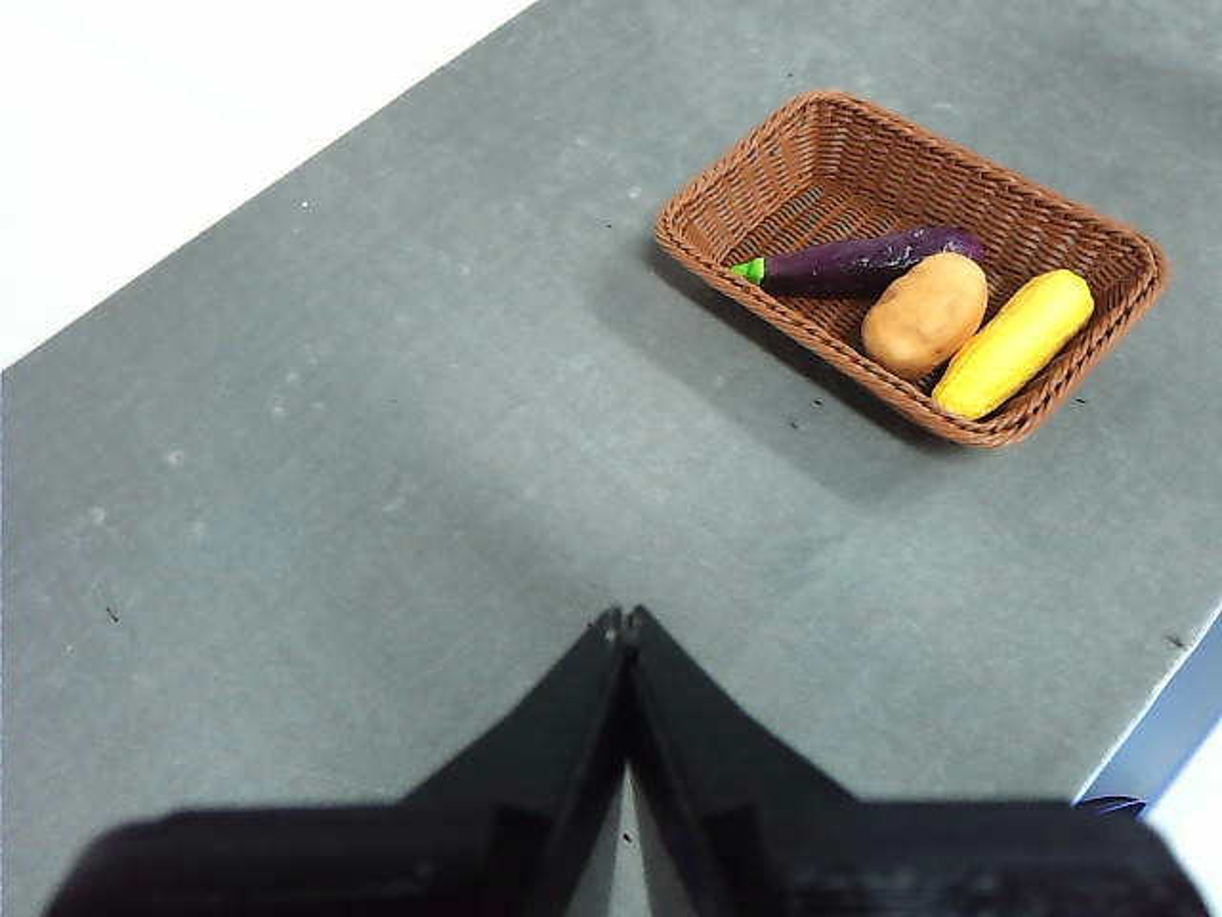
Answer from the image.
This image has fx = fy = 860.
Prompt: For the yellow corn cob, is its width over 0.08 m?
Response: nope

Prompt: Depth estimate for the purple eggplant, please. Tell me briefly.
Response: 0.59 m.

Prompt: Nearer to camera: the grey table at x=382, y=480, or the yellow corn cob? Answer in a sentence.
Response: The yellow corn cob sits closer.

